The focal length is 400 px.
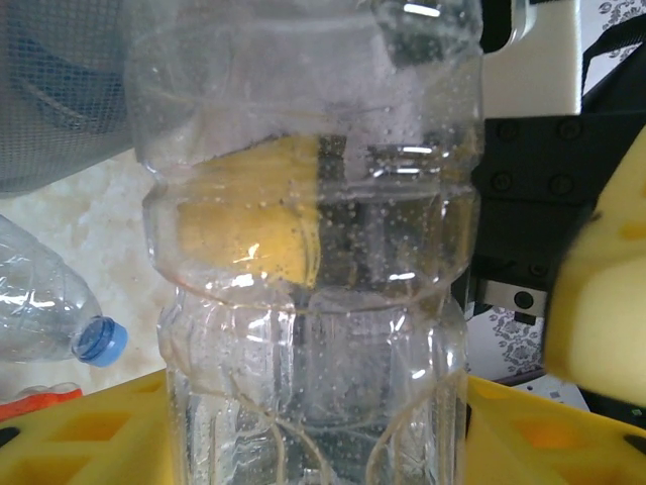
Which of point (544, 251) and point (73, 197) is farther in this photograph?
point (73, 197)

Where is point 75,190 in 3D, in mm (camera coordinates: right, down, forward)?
(-209, -48, 341)

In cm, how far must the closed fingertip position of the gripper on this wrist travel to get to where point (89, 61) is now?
18.0

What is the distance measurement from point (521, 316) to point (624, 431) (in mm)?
74

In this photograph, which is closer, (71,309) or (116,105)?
(116,105)

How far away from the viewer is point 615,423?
0.07m

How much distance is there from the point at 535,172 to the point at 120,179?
0.39m

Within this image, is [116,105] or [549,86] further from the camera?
[116,105]

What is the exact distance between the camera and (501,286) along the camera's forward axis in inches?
5.29

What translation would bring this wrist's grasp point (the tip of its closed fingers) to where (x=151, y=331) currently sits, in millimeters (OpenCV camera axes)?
(-153, 45, 273)

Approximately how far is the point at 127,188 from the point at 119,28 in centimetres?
26.7

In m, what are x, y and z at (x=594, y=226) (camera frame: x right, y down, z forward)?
(0.038, -0.003, 0.053)

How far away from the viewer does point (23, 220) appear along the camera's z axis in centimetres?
28.8

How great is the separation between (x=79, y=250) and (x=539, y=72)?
33.8 cm

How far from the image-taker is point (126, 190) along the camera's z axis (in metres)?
0.40

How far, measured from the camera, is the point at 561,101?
0.12 m

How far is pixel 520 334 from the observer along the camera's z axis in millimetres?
726

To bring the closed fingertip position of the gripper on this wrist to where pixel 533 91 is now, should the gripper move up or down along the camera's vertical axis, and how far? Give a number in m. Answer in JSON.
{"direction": "up", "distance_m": 0.082}

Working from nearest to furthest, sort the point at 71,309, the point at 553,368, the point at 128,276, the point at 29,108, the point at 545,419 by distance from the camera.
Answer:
the point at 553,368 → the point at 545,419 → the point at 29,108 → the point at 71,309 → the point at 128,276

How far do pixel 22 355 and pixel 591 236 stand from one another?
30.4 centimetres

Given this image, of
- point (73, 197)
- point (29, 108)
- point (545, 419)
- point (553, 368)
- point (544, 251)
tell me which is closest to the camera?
point (553, 368)

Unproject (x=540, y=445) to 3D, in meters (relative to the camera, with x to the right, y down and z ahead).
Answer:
(0.039, 0.035, 0.068)

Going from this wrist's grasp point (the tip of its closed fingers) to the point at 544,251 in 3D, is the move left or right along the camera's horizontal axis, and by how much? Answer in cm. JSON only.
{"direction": "right", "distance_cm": 6.7}

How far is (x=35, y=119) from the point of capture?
0.21 meters

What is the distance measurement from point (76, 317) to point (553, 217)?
0.27m

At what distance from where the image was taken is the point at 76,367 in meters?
0.28

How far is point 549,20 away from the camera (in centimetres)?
11.4
